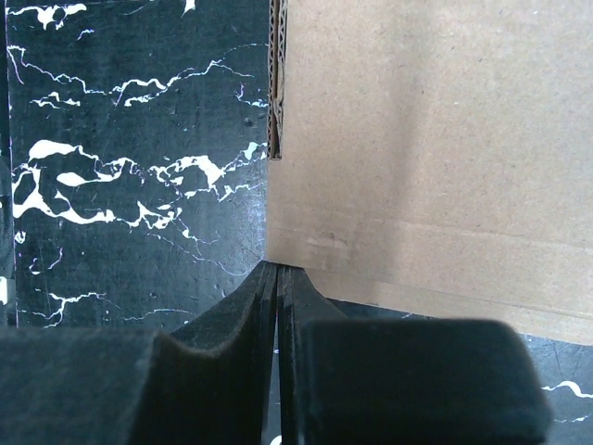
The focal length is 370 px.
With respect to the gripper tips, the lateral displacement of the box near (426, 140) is 0.047 m right.
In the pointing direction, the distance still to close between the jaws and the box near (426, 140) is 0.006 m.
